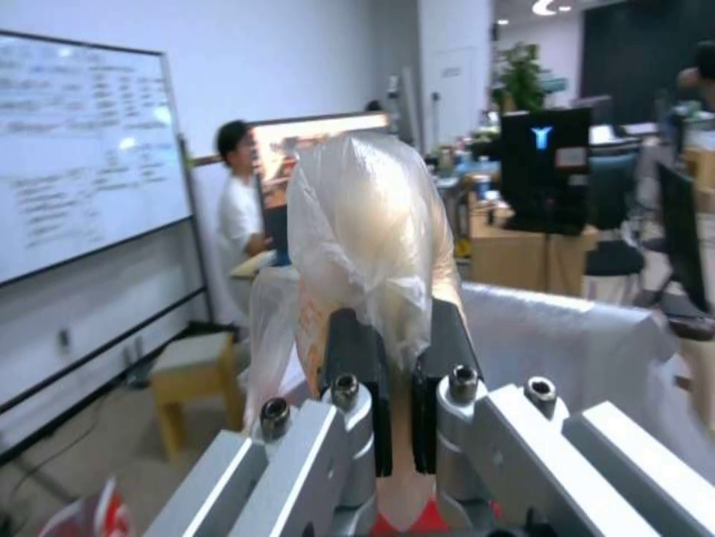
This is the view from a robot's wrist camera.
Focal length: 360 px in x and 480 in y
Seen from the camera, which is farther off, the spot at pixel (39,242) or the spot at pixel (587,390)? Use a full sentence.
Of the spot at pixel (39,242) and the spot at pixel (587,390), the more distant from the viewpoint is the spot at pixel (39,242).
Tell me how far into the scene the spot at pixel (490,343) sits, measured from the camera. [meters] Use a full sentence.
The camera sees the spot at pixel (490,343) at a depth of 0.38 meters.
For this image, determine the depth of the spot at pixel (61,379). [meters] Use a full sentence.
The spot at pixel (61,379) appears at a camera distance of 2.15 meters.
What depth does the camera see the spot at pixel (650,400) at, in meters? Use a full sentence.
Seen from the camera, the spot at pixel (650,400) lies at a depth of 0.30 meters.
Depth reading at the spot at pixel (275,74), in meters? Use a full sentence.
The spot at pixel (275,74) has a depth from the camera of 3.70 meters.
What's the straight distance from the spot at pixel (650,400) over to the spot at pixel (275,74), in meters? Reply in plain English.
Straight-line distance, the spot at pixel (650,400) to the spot at pixel (275,74): 3.90 meters.
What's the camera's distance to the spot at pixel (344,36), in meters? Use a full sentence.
The spot at pixel (344,36) is at a depth of 4.88 meters.
